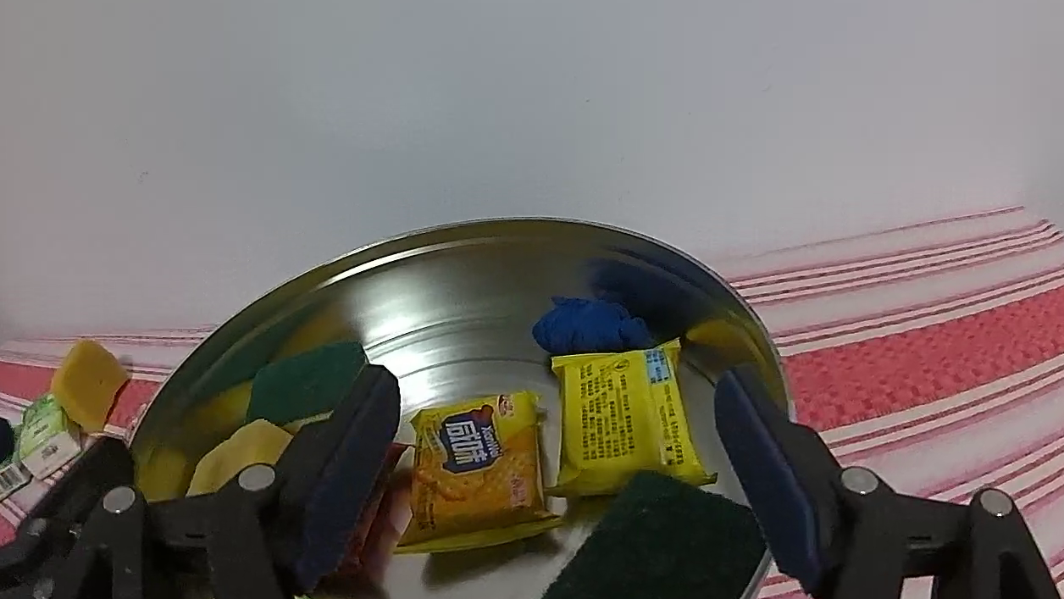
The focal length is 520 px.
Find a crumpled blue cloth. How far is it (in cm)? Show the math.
Location: (588, 325)
Opposite edges: (532, 327), (646, 324)
Size in pixels = √((646 - 532)² + (327 - 324)²) = 114 px
Physical size ≈ 5.9 cm
Distance = focal length · physical size / size in pixels = 520 · 5.9 / 114 = 26.9 cm
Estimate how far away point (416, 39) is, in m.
0.270
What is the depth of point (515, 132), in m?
0.296
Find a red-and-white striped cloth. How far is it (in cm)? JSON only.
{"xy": [973, 330], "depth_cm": 22.4}
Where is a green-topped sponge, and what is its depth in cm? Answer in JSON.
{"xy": [308, 376], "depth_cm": 23.3}
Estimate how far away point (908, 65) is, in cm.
27.1
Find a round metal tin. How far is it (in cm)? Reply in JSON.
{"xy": [465, 279], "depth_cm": 28.2}
